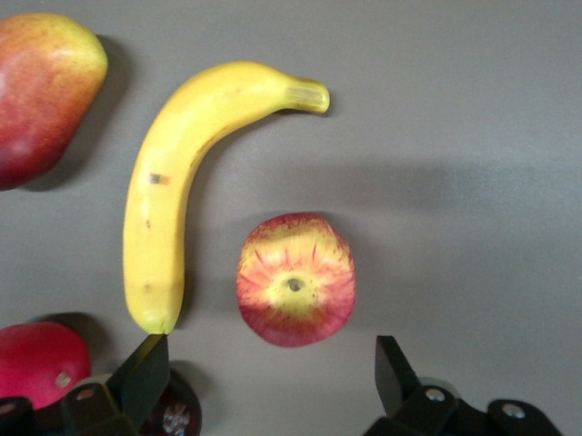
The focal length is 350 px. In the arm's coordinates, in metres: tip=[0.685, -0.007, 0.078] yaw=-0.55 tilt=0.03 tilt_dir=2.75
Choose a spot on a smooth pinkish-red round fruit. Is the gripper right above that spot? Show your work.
Smooth pinkish-red round fruit: at (37, 364)
Where the gripper would land: (275, 337)
Offset right in the image ≈ -0.141 m
Offset up in the image ≈ -0.023 m
Image right, in the arm's axes = (cos(yaw), sin(yaw)) = (cos(-0.55), sin(-0.55)) = (0.853, -0.523)
Image up, in the arm's axes = (-sin(yaw), cos(yaw)) = (0.523, 0.853)
Move = offset right × image right + offset up × image up = -0.141 × (0.853, -0.523) + (-0.023) × (0.523, 0.853) = (-0.132, 0.054) m
Target = tip + move = (0.685, -0.007) + (-0.132, 0.054) = (0.553, 0.047) m
Length of the move = √((-0.132)² + 0.054²) = 0.143 m
Lined up (within 0.02 m)? 0.143 ≥ 0.02, so no
